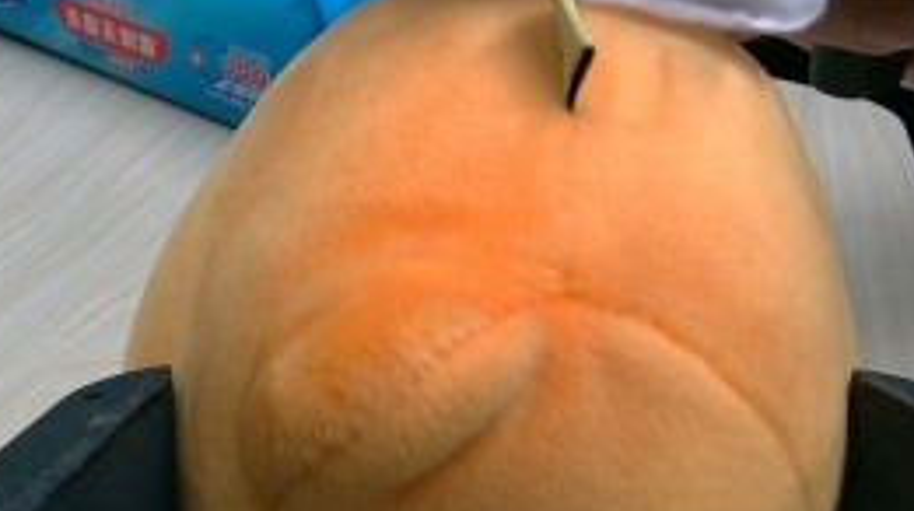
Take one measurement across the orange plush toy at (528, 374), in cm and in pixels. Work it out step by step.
Real size ≈ 7.5 cm
Endpoints: (176, 374), (845, 374)
Size in pixels = 845 - 176 = 669 px
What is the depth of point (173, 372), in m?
0.09
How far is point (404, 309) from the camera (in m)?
0.07
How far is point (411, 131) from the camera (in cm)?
7.7
